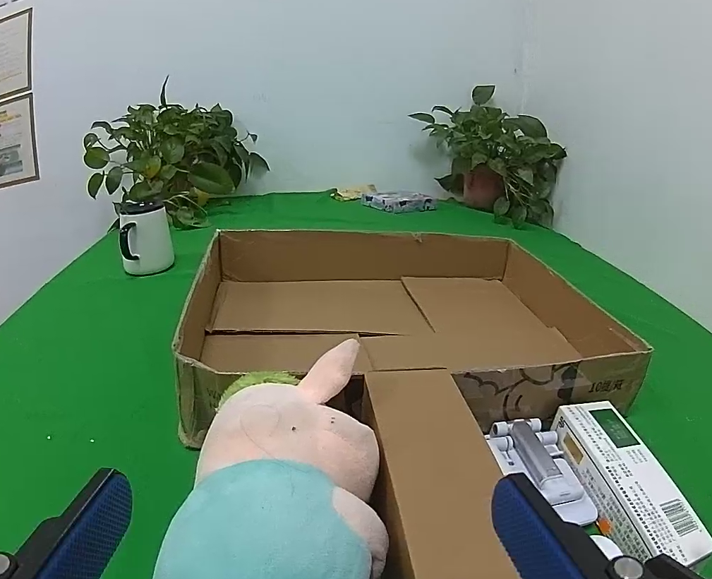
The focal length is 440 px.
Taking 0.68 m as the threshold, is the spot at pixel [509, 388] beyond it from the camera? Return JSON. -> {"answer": false}
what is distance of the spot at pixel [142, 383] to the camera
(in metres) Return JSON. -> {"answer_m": 0.381}
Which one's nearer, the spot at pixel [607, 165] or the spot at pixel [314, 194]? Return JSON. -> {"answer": "spot at pixel [607, 165]"}
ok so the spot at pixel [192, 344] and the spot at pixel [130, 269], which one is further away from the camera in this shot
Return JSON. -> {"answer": "spot at pixel [130, 269]"}
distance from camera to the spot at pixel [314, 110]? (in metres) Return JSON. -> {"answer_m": 1.316}
